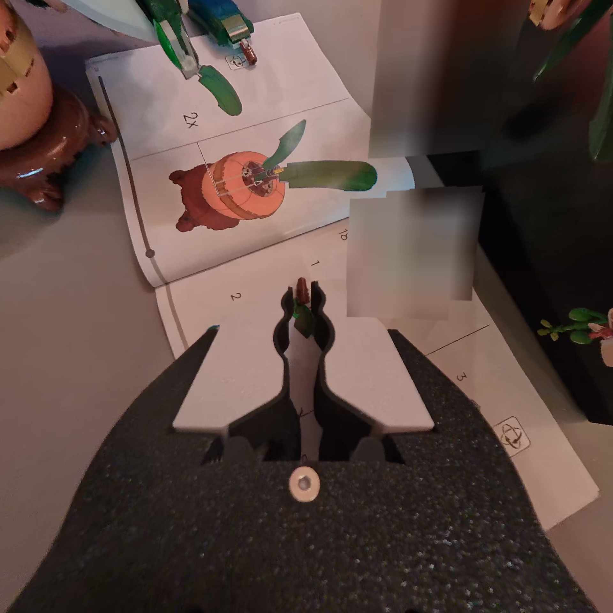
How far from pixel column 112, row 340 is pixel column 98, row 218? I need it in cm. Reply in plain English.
Around 7.9 cm.
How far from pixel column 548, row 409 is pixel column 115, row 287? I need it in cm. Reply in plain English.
Around 25.3 cm.
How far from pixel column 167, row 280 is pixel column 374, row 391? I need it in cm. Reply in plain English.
Around 13.3 cm.
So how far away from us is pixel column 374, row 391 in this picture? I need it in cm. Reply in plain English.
It's about 7.2 cm away.
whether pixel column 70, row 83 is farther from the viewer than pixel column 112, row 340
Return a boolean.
True
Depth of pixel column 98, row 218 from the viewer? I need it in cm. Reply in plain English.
Around 16.0 cm.
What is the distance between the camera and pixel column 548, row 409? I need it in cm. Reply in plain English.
The camera is 14.1 cm from pixel column 548, row 409.
